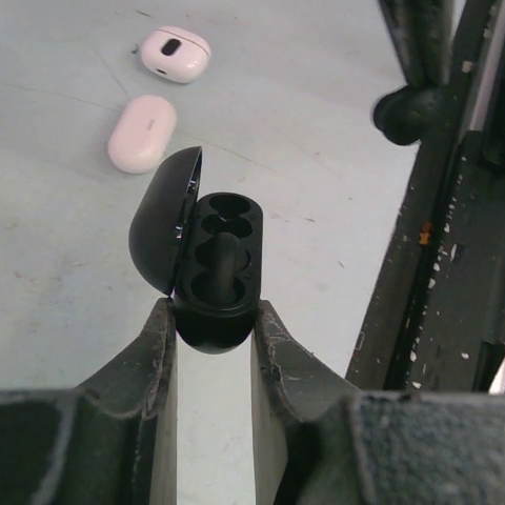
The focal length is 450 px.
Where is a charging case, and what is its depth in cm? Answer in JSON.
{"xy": [175, 47], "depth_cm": 36.0}
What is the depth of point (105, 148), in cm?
34.4
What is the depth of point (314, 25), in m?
0.411
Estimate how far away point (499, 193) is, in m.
0.336
